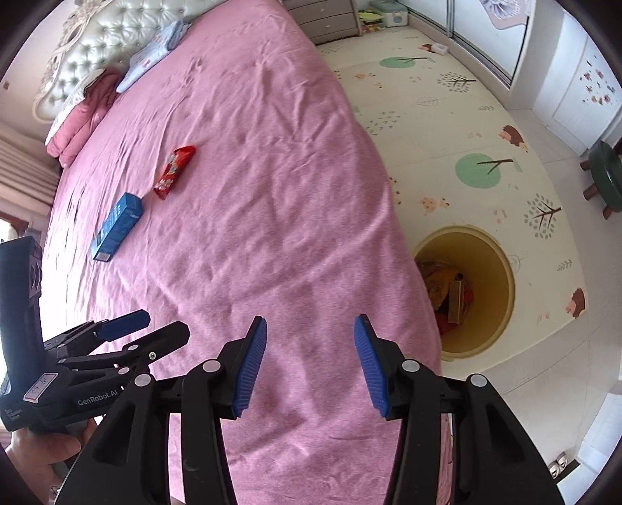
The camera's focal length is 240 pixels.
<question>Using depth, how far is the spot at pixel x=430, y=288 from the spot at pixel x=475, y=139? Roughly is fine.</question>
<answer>667 mm</answer>
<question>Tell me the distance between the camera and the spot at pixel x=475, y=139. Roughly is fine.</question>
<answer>707 mm</answer>
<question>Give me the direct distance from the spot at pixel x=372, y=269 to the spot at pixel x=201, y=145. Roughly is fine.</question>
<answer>355 mm</answer>
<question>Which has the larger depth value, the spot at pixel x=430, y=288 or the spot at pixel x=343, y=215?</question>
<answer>the spot at pixel x=430, y=288</answer>
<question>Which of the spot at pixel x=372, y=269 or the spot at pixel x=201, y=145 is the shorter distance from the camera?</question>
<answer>the spot at pixel x=372, y=269</answer>
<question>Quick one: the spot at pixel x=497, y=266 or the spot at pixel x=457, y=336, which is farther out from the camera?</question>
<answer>the spot at pixel x=457, y=336</answer>
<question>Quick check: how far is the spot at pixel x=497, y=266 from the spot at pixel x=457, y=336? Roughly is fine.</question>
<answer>223 mm</answer>
